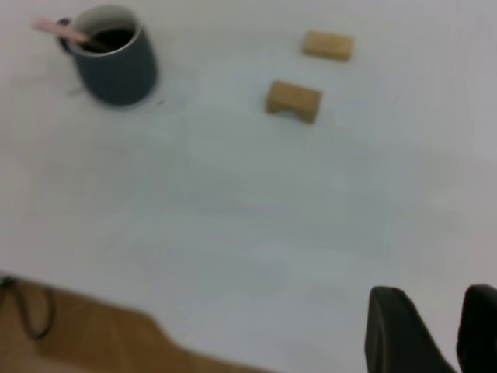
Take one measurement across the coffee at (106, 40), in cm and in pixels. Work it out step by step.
True size ≈ 5.6 cm
Edge pixels: (82, 47), (133, 34)
Size in the image = √((133 - 82)² + (47 - 34)²) = 53 px
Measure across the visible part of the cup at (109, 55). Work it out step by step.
True size ≈ 8.3 cm
Edge pixels: (78, 70), (148, 39)
Size in the image = √((148 - 78)² + (70 - 39)²) = 77 px
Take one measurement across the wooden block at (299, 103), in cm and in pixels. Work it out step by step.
True size ≈ 6.0 cm
Edge pixels: (268, 95), (318, 108)
Size in the image = √((318 - 268)² + (108 - 95)²) = 52 px
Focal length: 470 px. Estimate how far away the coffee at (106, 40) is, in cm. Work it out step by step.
Distance = focal length · true size / size in the image = 470 · 5.6 / 53 = 49.7 cm
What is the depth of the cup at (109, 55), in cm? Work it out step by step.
Distance = focal length · true size / size in the image = 470 · 8.3 / 77 = 50.7 cm
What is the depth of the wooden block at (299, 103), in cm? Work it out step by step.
Distance = focal length · true size / size in the image = 470 · 6.0 / 52 = 54.2 cm
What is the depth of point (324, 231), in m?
0.496
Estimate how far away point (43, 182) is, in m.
0.516
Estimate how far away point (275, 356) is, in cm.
44.1
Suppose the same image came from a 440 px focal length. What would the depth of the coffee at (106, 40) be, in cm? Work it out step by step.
Distance = focal length · true size / size in the image = 440 · 5.6 / 53 = 46.5 cm
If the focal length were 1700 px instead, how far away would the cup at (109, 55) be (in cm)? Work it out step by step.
Distance = focal length · true size / size in the image = 1700 · 8.3 / 77 = 183.2 cm
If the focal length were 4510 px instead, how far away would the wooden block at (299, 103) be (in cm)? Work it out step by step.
Distance = focal length · true size / size in the image = 4510 · 6.0 / 52 = 520.4 cm
